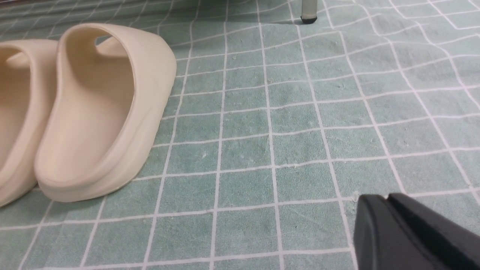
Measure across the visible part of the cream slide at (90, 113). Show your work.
Physical size ≈ 9.9 cm
Edge pixels: (53, 106), (158, 127)
Size in the image = √((158 - 53)² + (127 - 106)²) = 107 px
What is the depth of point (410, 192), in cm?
25.7
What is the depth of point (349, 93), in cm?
34.4
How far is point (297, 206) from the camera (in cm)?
26.2
